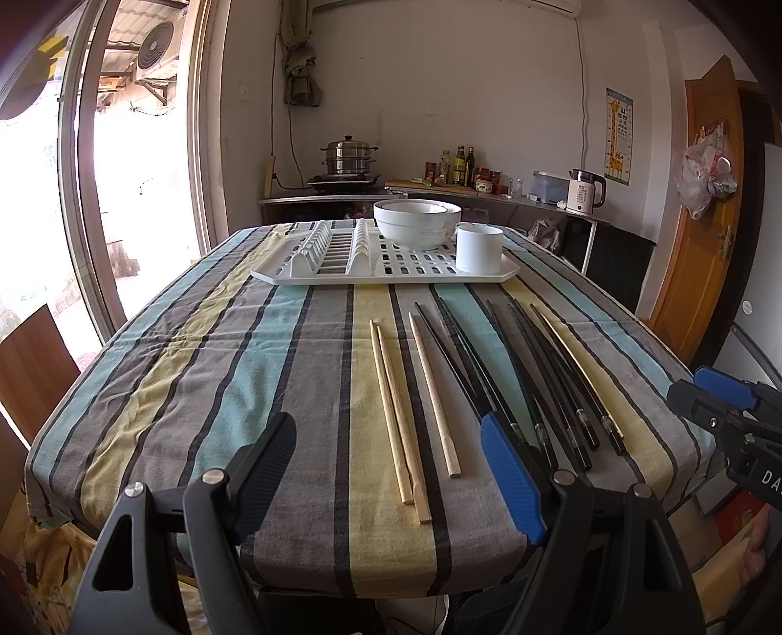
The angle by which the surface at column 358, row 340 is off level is 0°.
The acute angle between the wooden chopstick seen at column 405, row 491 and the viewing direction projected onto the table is 10°.
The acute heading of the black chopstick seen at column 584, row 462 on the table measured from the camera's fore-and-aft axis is 4°.
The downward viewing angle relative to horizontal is 30°.
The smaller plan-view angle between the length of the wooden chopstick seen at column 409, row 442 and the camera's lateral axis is 81°.
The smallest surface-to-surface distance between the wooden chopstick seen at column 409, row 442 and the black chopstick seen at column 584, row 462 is 0.107 m.
